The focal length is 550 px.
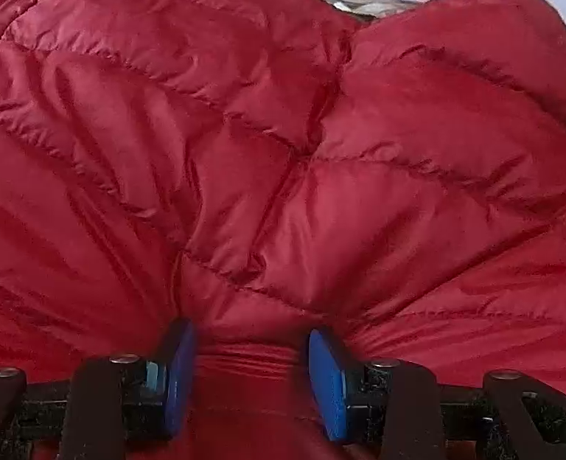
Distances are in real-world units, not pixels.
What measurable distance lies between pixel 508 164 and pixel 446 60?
0.163 ft

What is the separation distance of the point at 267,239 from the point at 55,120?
0.082 m

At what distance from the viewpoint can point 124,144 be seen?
0.558 ft

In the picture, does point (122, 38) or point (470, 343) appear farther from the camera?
point (122, 38)

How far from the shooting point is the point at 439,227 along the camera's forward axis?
0.539 feet

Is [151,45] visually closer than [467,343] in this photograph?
No

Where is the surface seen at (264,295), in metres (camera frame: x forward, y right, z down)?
(0.156, -0.005, 0.019)

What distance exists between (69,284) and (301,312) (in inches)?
2.56

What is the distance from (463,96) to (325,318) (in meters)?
0.095

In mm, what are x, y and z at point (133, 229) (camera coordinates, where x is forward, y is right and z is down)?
(161, -45, 0)

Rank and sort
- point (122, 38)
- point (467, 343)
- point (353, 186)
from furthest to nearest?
point (122, 38)
point (353, 186)
point (467, 343)

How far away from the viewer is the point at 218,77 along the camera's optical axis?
7.48 inches

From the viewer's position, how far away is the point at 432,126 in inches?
6.98

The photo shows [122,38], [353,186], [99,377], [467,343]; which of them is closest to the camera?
[99,377]

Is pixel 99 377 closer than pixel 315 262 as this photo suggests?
Yes

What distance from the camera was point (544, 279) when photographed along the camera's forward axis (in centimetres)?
16.4

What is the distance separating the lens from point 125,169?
0.168 meters

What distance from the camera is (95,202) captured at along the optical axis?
0.528 ft

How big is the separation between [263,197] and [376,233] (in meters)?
0.036

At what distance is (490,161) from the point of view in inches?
6.86

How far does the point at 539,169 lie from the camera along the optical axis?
176 millimetres

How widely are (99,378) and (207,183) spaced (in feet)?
0.298

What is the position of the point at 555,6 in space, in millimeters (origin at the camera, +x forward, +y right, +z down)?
(345, 203, -162)
